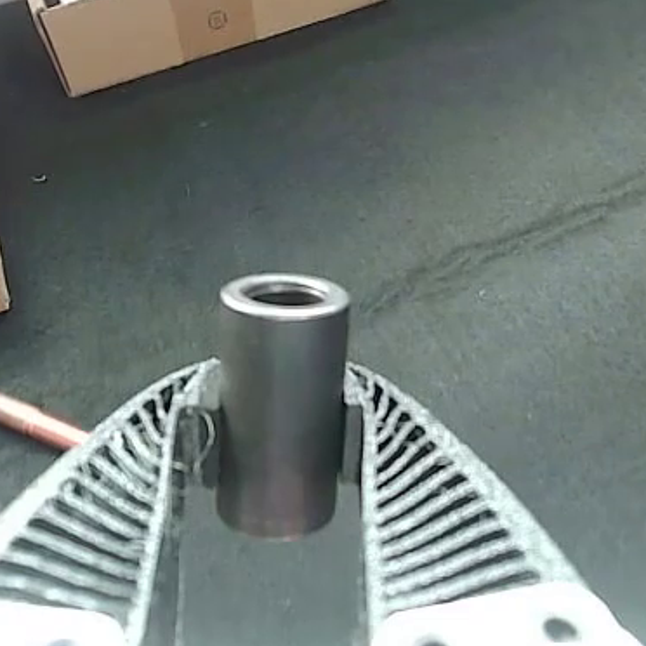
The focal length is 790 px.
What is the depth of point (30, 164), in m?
0.394
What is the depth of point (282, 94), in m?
0.404
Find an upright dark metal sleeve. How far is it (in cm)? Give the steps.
Location: (283, 405)
Edge pixels: (223, 404), (345, 406)
Span in pixels = sqrt((345 - 223)**2 + (406 - 404)**2) = 122 px
True span ~ 1.9 cm
Distance = focal length * true span / span in pixels = 790 * 1.9 / 122 = 12.3 cm
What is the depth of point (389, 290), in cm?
31.5
